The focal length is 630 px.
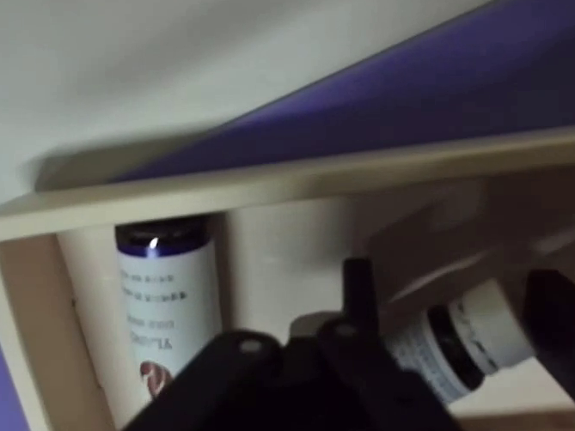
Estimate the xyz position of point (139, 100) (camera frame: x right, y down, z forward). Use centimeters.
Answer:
(-3.8, -3.0, 16.9)

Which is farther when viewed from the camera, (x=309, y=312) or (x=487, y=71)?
(x=309, y=312)

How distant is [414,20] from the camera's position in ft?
0.49

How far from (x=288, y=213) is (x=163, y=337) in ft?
0.15

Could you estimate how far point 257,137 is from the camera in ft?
0.54

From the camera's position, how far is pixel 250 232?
17.1 cm

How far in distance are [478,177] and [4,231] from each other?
4.57 inches

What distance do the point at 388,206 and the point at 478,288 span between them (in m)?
0.03

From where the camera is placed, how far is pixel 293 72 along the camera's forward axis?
0.520 ft

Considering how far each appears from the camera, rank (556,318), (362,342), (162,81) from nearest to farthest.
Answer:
(362,342)
(556,318)
(162,81)

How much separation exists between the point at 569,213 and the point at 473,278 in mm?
30

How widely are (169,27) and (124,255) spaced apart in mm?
58

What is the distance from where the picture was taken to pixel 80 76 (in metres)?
0.17

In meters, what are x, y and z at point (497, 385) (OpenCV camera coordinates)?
(0.060, 0.048, 0.173)

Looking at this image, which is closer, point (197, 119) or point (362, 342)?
point (362, 342)

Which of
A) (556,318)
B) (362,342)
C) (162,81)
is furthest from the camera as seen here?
(162,81)

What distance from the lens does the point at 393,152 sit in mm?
152

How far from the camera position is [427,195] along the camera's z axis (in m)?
0.16

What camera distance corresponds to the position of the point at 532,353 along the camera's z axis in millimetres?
144

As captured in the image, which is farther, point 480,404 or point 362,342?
point 480,404

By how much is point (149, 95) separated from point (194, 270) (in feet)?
0.15

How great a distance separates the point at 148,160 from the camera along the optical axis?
0.570ft

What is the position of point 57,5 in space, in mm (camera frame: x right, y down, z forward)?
(-57, -53, 165)
